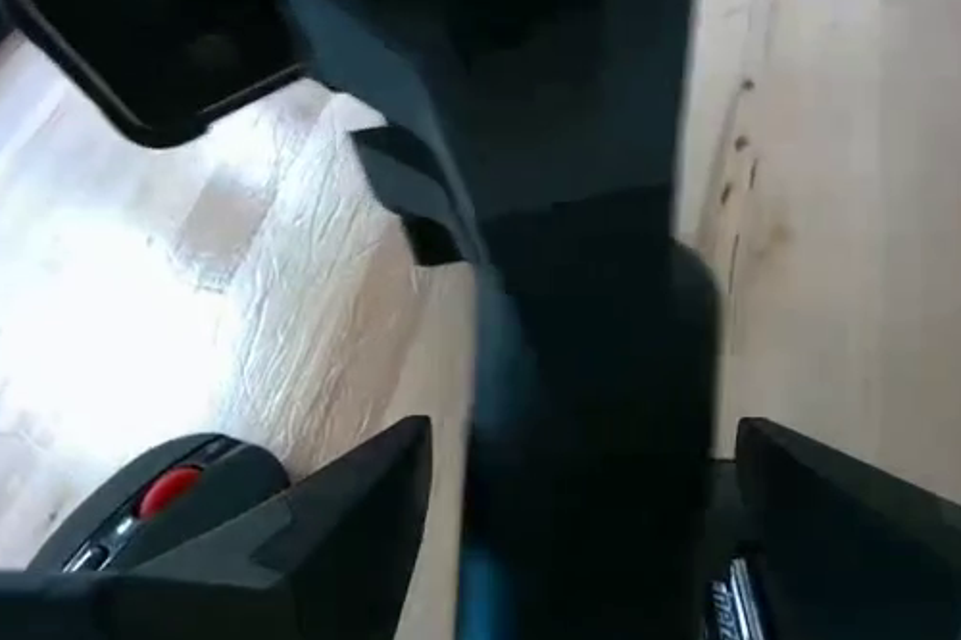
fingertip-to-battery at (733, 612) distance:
1.9 inches
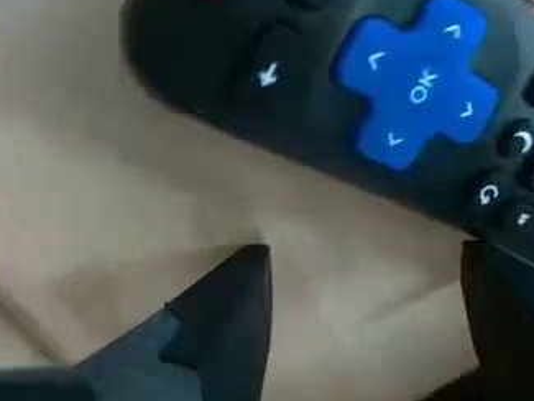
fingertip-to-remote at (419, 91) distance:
1.5 inches
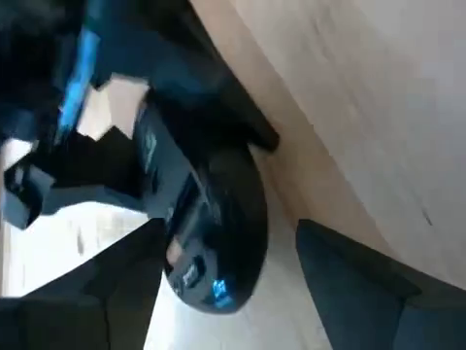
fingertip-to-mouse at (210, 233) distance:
0.7 inches
